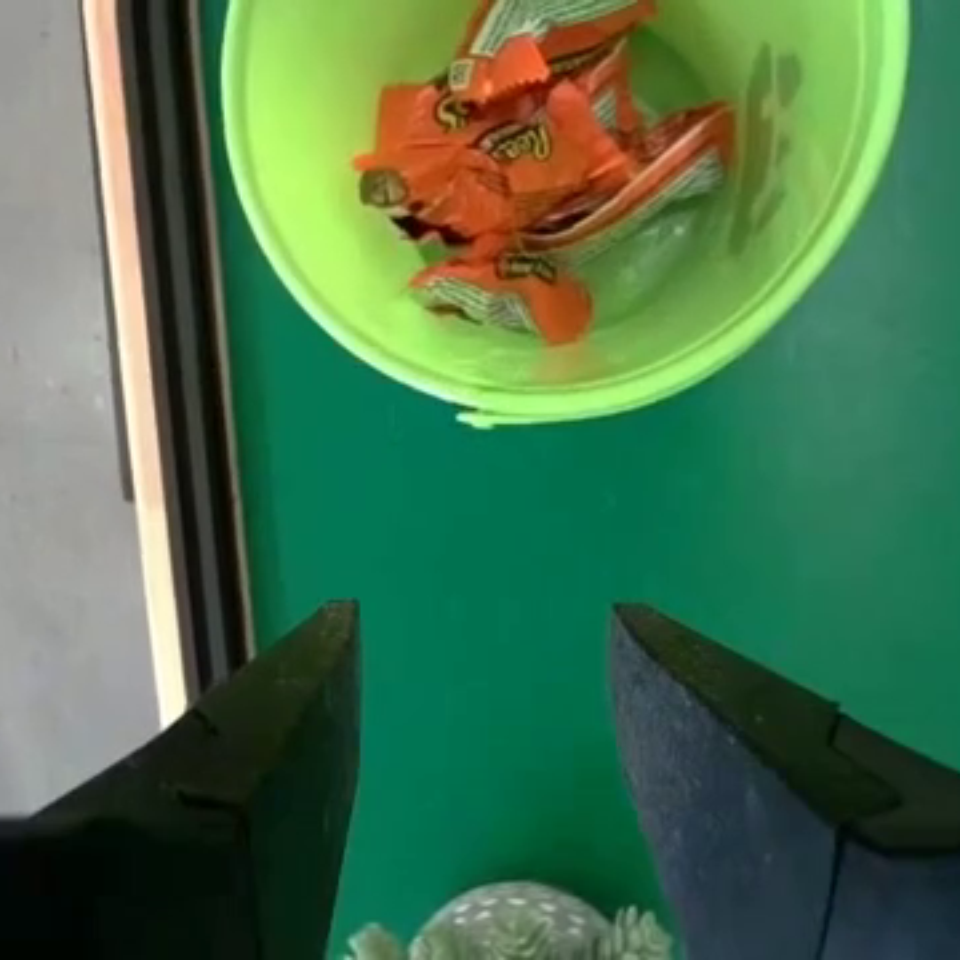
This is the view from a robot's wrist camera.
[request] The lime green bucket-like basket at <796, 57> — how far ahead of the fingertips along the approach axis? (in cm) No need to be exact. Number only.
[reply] 15
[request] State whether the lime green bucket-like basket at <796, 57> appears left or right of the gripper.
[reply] right
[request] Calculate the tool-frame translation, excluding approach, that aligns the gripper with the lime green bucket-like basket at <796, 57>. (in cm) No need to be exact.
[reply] right 9, then up 8
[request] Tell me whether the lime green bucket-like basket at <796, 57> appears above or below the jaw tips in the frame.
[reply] above
